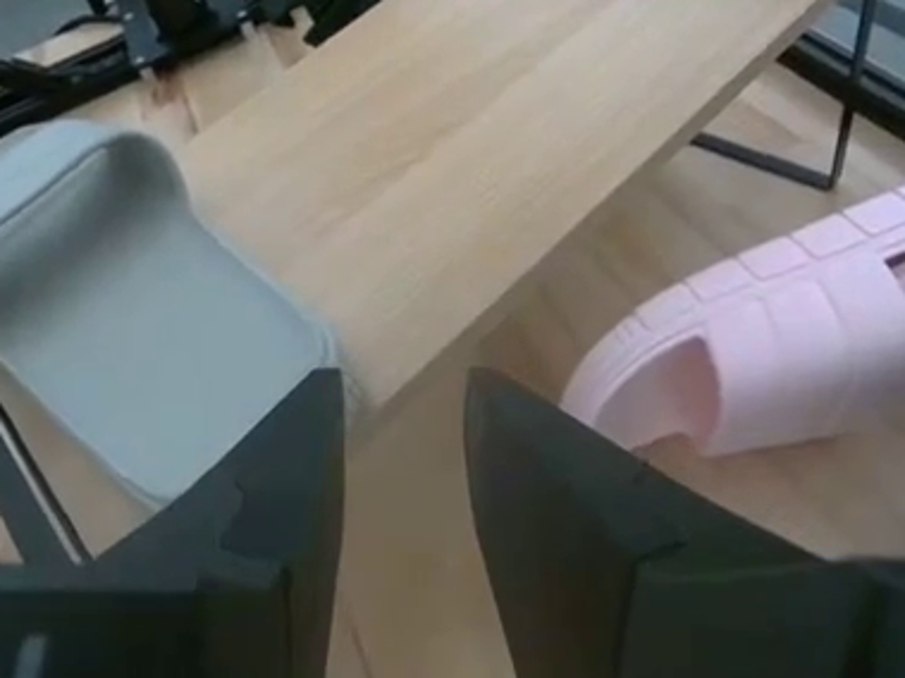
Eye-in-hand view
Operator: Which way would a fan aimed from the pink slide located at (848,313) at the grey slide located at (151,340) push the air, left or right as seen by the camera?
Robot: left
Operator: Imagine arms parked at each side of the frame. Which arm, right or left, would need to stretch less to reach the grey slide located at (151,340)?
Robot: left
